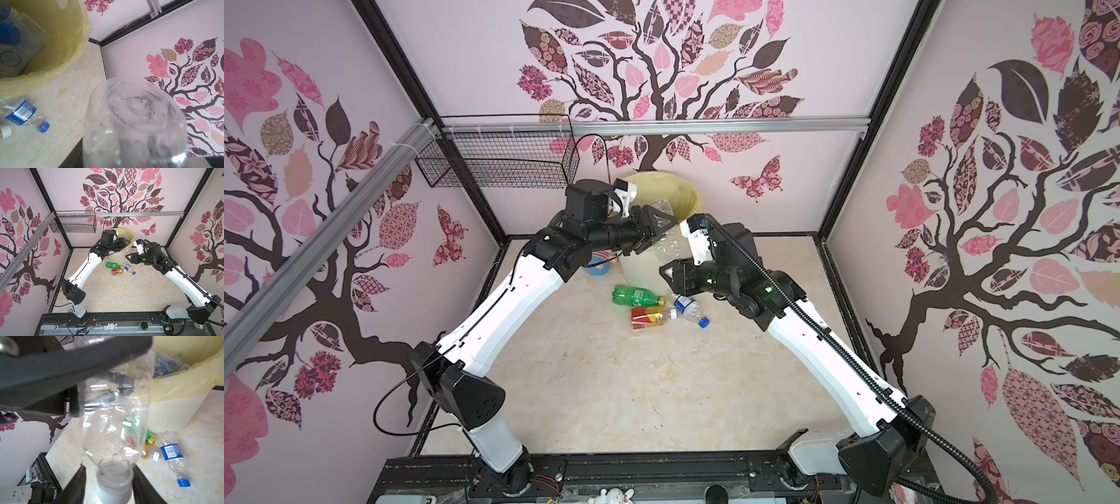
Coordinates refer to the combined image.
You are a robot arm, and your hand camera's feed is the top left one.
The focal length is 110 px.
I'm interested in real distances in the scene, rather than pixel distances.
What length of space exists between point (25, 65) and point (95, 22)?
49.4 cm

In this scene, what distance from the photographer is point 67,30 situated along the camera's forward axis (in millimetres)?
217

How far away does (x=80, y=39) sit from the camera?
193 mm

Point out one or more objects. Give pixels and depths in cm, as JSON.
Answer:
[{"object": "cream-white bin", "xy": [72, 54], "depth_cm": 17.4}]

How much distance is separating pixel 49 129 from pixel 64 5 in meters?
0.380

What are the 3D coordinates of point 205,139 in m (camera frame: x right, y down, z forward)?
(0.468, 0.260, 0.504)

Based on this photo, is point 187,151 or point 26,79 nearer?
point 26,79

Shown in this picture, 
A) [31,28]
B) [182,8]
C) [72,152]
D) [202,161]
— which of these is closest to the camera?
[72,152]

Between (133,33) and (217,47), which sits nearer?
(217,47)

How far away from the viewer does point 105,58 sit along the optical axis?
80.8cm

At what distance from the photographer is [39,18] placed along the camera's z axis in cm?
26.2

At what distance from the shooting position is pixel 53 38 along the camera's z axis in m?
0.239

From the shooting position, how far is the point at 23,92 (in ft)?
0.446

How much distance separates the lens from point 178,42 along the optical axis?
21.07 inches

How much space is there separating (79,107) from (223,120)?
0.675 metres

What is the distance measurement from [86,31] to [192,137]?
680mm

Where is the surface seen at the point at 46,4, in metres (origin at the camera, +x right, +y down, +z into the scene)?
(-0.149, -0.170, 0.241)

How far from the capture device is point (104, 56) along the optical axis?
0.809m
